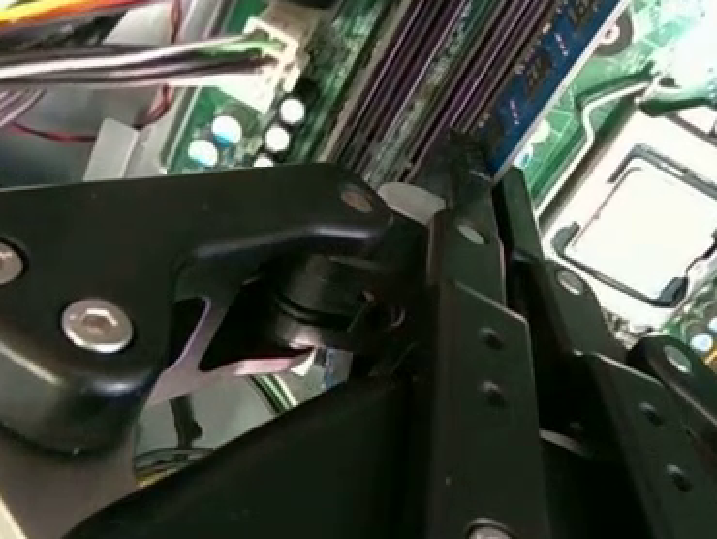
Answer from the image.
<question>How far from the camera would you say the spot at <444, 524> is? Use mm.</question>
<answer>66</answer>
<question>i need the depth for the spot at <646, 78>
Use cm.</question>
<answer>17.9</answer>
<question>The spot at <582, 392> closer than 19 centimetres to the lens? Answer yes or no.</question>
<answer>Yes</answer>
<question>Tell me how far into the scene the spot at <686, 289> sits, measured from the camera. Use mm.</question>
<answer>202</answer>
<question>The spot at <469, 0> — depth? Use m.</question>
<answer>0.173</answer>
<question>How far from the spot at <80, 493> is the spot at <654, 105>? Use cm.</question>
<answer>15.7</answer>
